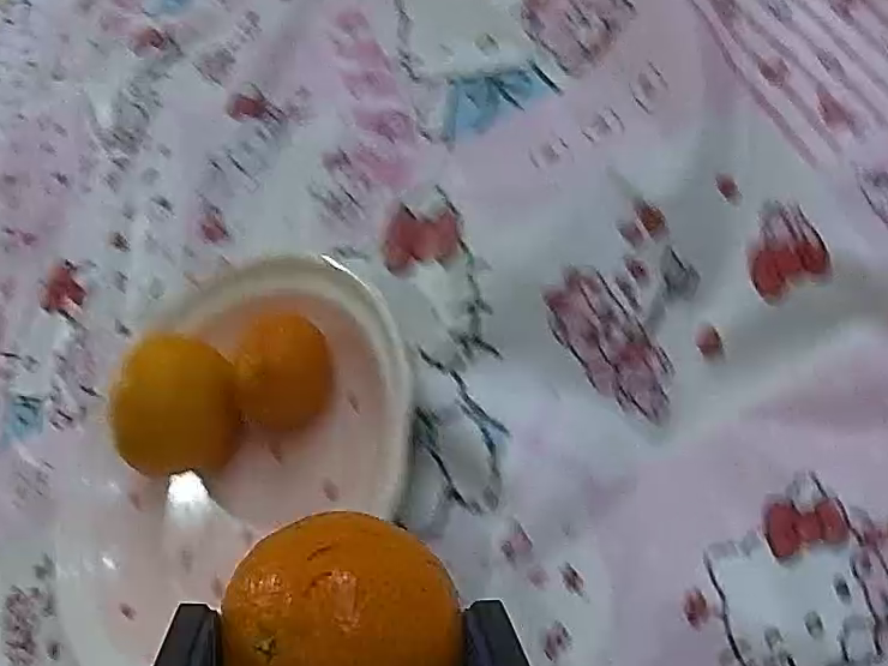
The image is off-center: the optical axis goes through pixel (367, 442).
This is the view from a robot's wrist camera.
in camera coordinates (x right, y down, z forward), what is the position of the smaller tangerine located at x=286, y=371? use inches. [-0.8, -1.0, 11.1]
